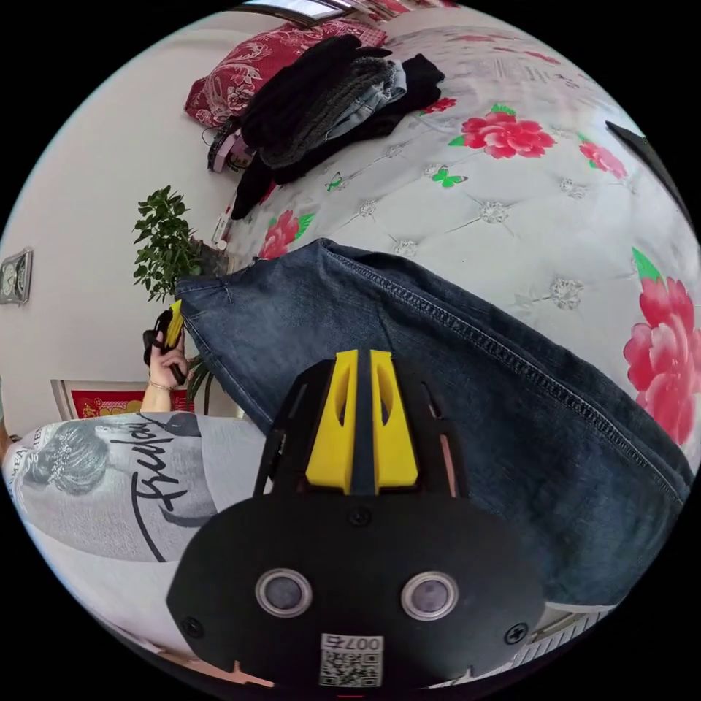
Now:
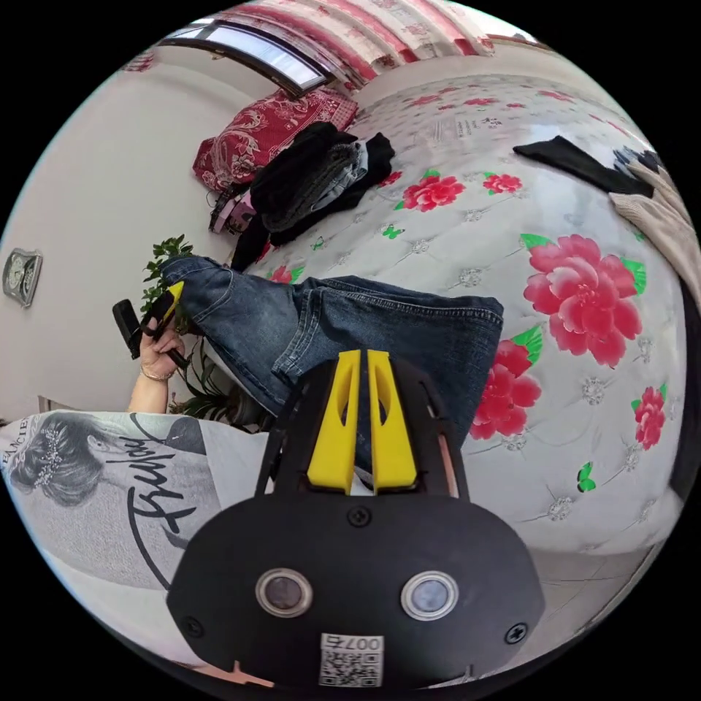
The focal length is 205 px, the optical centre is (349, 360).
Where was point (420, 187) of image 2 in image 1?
[487, 122]
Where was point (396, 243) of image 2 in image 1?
[453, 197]
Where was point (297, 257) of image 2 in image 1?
[307, 199]
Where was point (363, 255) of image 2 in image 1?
[400, 207]
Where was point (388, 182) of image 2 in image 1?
[436, 108]
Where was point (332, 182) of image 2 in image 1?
[355, 102]
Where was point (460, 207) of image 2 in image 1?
[552, 168]
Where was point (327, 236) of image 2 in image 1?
[347, 173]
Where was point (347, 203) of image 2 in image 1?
[377, 130]
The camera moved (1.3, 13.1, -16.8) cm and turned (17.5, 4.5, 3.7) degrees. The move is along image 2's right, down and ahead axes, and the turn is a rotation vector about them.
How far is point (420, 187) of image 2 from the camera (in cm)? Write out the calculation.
In image 1: (487, 122)
Lens distortion: too large to triangulate
Depth by eye: about 54.5 cm
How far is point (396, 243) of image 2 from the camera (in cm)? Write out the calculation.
In image 1: (453, 197)
Lens distortion: too large to triangulate
Depth by eye: about 54.3 cm
